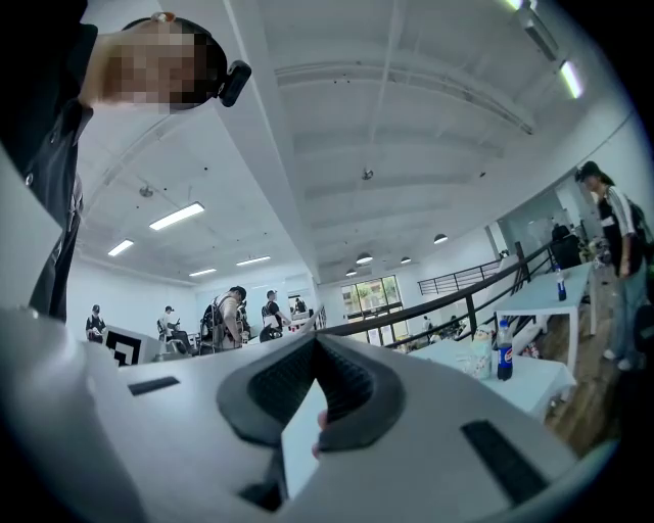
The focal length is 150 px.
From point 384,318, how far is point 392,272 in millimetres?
6558

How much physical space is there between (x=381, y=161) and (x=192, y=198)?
390.3 cm

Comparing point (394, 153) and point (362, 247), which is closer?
point (394, 153)

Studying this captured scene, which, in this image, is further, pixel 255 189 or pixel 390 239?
pixel 390 239

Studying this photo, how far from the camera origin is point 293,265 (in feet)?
18.84

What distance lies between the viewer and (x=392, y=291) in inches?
264.38

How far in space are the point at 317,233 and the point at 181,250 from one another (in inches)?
181.77

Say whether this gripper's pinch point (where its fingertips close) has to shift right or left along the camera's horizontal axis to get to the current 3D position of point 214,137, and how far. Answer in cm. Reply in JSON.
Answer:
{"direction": "left", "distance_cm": 150.3}

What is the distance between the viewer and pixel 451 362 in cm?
56.9

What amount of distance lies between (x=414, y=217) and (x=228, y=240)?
646.8 centimetres

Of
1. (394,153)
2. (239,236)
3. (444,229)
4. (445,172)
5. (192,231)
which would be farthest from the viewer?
(444,229)

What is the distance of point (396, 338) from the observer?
665.0 centimetres

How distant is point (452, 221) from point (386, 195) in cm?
342.3

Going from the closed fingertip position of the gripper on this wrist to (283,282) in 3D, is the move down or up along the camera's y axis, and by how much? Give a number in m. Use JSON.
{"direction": "down", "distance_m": 0.747}

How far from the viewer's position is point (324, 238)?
5.61 m

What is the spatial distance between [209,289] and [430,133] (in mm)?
7799

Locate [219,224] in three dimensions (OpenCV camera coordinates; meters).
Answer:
(-2.655, -0.953, 3.574)

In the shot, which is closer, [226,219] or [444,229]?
[226,219]

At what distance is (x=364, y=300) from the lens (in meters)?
6.68

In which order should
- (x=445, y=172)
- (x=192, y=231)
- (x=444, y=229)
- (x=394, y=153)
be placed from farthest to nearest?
(x=444, y=229) → (x=192, y=231) → (x=445, y=172) → (x=394, y=153)

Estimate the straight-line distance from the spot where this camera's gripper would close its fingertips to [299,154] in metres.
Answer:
2.88

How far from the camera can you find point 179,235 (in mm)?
3377

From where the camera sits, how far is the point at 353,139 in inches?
84.56

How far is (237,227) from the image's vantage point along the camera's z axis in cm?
392.3

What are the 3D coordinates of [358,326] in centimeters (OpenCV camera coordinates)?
(27.0, 47.6, 105.2)

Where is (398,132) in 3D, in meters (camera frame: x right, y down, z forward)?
(1.322, -2.201, 2.036)

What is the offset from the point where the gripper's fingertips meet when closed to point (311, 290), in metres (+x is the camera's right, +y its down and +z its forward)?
(-0.338, 1.017, 5.320)
